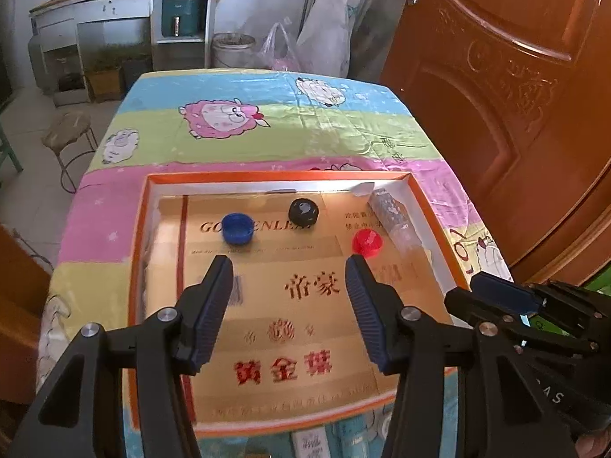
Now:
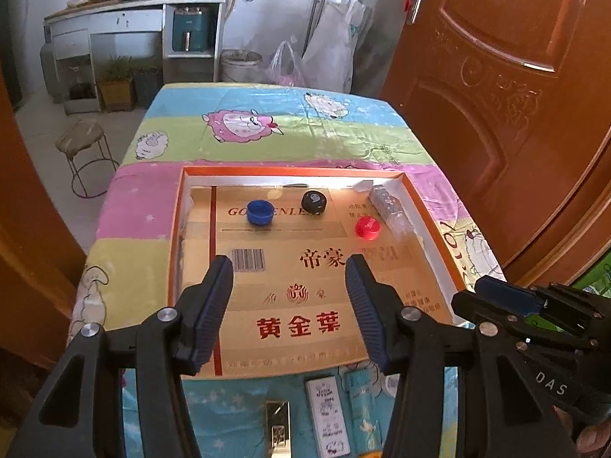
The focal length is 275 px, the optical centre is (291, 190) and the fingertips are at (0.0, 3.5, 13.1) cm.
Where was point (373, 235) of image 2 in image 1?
[374, 253]
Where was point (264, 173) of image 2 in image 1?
[245, 179]
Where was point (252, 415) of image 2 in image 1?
out of view
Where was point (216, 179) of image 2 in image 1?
[188, 187]
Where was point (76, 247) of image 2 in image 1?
[39, 272]
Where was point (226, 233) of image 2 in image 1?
[197, 256]
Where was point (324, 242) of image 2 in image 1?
[314, 264]
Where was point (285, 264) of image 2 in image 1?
[267, 294]
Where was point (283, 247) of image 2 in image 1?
[265, 273]
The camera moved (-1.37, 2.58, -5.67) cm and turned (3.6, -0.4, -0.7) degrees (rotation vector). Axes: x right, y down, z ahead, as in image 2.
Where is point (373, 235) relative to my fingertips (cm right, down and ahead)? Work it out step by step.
Same point in image 1: (374, 253)
Lens distortion: small
Without the rotation = (374, 253) rotated by (-3.6, 0.4, 0.7) degrees = (377, 273)
Parallax in y = 273 - 235 = 38 px
Pixels from centre = 273 - 190 = 83 px
Depth = (focal length × move down - pixels from centre × move ahead) / parallax = (275 × 2.58 - 83 × (-5.67)) / 38 = (709.5 - (-470.61)) / 38 = 1180.11 / 38 = 31.1 cm
Right of the camera ≈ 9.7 cm
Down from the camera ≈ 5.2 cm
From the fingertips = (right, down, depth) - fingertips = (9.7, 5.2, 31.1) - (0.0, 3.5, 13.1) = (9.7, 1.7, 18.0) cm
Would the fingertips close on that exact spot? no
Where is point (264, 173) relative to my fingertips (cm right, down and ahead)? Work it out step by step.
Same point in image 1: (245, 179)
Lens distortion: small
Without the rotation = (245, 179) rotated by (-3.6, 0.4, 0.7) degrees = (247, 196)
Parallax in y = 196 - 173 = 23 px
Pixels from centre = 196 - 190 = 6 px
Depth = (focal length × move down - pixels from centre × move ahead) / parallax = (275 × 2.58 - 6 × (-5.67)) / 23 = (709.5 - (-34.02)) / 23 = 743.52 / 23 = 32.3 cm
Right of the camera = (x - centre x) × depth / focal length = (264 - 291) × 32.3 / 275 = -3.2 cm
Down from the camera = (y - centre y) × depth / focal length = (173 - 190) × 32.3 / 275 = -2.0 cm
From the fingertips = (right, down, depth) - fingertips = (-3.2, -2.0, 32.3) - (0.0, 3.5, 13.1) = (-3.2, -5.5, 19.2) cm
Would the fingertips close on that exact spot? no
